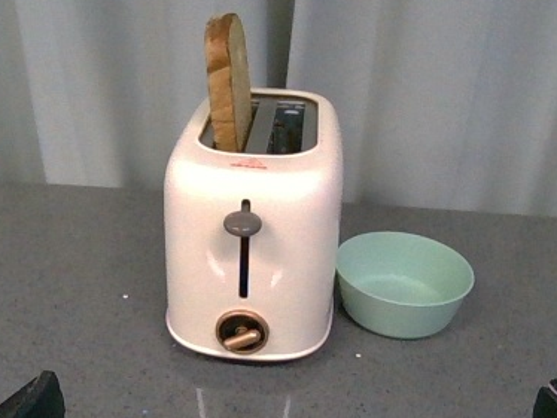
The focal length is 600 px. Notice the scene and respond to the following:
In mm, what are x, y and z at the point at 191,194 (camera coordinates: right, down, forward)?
(-58, -9, 393)

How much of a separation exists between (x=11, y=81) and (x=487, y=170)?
574mm

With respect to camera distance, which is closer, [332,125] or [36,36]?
[332,125]

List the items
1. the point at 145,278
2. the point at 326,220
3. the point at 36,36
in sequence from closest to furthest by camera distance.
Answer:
the point at 326,220 → the point at 145,278 → the point at 36,36

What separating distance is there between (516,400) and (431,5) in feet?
1.310

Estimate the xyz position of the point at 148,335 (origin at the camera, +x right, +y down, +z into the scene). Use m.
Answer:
(-0.110, 0.106, 0.487)

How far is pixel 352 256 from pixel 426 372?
134 mm

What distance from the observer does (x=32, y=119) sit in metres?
0.725

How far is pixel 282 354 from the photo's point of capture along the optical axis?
44.1 centimetres

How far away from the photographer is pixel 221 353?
44.0 centimetres

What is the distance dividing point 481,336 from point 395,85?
0.989ft

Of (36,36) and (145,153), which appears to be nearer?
(36,36)

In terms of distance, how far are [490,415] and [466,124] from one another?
1.199 feet

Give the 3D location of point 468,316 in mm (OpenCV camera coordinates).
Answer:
(171, 98, 542)

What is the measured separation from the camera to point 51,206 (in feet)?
2.323

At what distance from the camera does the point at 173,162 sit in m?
0.409

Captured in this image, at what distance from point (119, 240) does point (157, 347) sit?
19.4 centimetres

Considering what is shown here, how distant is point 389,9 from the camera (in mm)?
648

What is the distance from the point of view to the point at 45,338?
47.7 centimetres

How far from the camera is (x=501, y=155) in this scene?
710 millimetres

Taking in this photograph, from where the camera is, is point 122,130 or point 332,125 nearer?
point 332,125

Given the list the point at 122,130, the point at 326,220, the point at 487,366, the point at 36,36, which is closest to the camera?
the point at 326,220

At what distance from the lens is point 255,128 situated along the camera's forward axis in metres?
0.490
